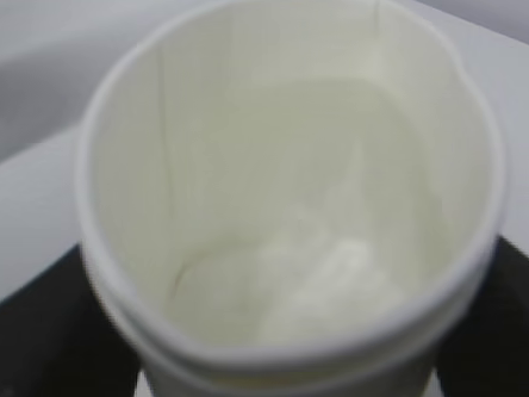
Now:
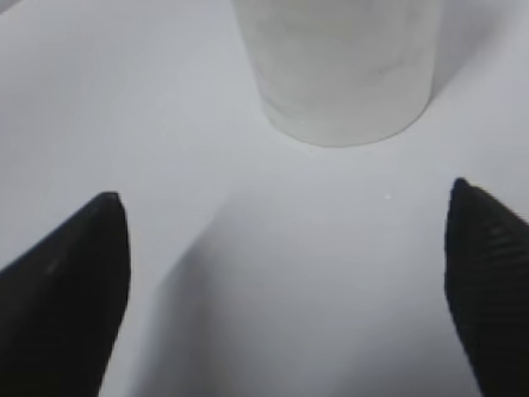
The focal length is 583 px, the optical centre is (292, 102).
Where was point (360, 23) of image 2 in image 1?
out of view
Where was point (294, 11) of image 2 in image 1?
out of view
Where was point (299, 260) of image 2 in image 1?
out of view
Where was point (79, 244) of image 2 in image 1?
on the gripper
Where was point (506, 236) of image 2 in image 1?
on the gripper
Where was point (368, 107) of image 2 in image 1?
out of view
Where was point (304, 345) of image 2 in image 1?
out of view
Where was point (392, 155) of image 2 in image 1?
out of view
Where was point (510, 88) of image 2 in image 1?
out of view
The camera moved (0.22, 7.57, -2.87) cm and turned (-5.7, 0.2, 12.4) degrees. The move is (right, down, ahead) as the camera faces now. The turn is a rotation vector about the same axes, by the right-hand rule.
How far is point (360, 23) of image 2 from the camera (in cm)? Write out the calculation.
Same point in image 1: out of view, so can't triangulate
Depth by eye: about 13.2 cm
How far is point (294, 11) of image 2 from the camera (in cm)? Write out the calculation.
Same point in image 1: out of view, so can't triangulate
Depth by eye: about 12.9 cm
